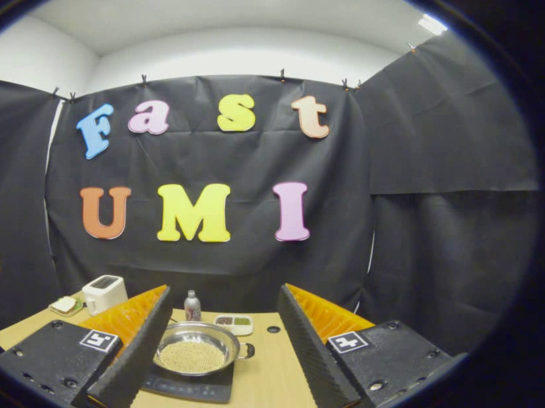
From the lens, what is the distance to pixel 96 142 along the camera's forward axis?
87.7 centimetres

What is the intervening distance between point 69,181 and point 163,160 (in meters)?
0.64

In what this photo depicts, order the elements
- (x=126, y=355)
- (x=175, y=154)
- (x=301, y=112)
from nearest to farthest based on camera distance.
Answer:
(x=126, y=355) → (x=175, y=154) → (x=301, y=112)

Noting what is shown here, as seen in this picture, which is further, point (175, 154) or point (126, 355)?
point (175, 154)

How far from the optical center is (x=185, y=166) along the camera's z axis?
0.97 meters

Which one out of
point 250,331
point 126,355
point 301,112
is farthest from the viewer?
point 301,112

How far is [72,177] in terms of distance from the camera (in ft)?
2.67

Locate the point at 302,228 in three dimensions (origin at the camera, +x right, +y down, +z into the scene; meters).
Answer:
(0.144, 0.129, 1.003)

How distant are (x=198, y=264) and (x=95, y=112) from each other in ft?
4.24

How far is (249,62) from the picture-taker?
1.19m

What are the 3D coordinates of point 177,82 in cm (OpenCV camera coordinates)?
(-55.1, -89.9, 105.0)

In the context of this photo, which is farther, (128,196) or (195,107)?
(195,107)

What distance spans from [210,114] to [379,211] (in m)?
1.06

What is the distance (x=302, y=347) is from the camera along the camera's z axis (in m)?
0.09

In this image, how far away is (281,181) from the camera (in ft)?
3.41

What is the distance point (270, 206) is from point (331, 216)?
1.047ft

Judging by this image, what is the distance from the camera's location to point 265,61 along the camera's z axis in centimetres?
120.3

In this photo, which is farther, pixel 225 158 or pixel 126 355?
pixel 225 158

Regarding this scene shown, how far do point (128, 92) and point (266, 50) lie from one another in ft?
3.54

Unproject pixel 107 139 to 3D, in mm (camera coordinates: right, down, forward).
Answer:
(-932, -447, 903)

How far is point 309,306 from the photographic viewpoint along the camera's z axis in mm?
121

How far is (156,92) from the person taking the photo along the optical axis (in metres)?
1.02

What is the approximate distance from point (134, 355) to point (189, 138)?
1.12 meters
